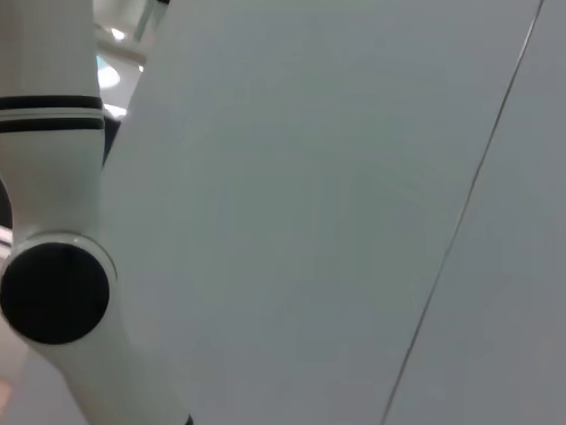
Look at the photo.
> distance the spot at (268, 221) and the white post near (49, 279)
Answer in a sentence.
The distance separating the spot at (268, 221) and the white post near (49, 279) is roughly 38.5 cm.
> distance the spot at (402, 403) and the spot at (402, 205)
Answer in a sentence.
The distance separating the spot at (402, 403) and the spot at (402, 205) is roughly 21.0 cm.
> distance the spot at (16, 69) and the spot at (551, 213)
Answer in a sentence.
The distance separating the spot at (16, 69) and the spot at (551, 213) is roughly 55.8 cm.
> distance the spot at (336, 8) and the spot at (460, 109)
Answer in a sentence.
The distance separating the spot at (336, 8) and the spot at (460, 109) is roughly 17.7 cm.
